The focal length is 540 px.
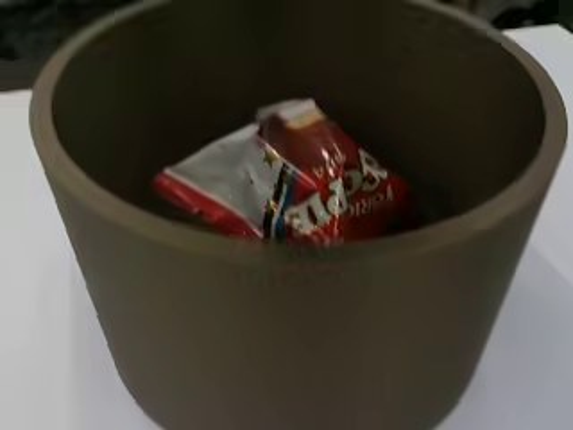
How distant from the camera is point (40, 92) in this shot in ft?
0.574

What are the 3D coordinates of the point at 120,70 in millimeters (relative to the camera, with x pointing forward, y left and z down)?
(223, 69, -59)

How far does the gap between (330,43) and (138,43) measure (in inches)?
3.70

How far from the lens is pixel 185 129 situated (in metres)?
0.273

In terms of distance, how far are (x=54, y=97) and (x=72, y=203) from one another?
4.7 centimetres

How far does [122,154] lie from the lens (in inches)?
9.45

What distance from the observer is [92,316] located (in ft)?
0.971

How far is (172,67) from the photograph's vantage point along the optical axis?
0.817ft

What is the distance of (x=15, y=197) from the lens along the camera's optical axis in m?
0.365

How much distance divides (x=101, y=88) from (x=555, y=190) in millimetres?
302

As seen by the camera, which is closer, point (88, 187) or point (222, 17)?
point (88, 187)

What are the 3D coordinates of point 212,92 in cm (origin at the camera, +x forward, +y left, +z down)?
(27.2, 3.8, -6.1)

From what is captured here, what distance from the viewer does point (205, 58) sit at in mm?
259

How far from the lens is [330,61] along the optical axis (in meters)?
0.276

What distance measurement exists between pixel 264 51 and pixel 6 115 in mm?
267

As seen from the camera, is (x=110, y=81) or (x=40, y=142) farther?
(x=110, y=81)

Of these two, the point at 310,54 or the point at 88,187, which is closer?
the point at 88,187

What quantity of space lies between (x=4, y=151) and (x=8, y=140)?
0.045 ft

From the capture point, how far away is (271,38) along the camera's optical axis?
0.267 m

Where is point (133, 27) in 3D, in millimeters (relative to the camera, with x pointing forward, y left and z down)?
(221, 63, -76)

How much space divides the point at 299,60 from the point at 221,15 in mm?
47
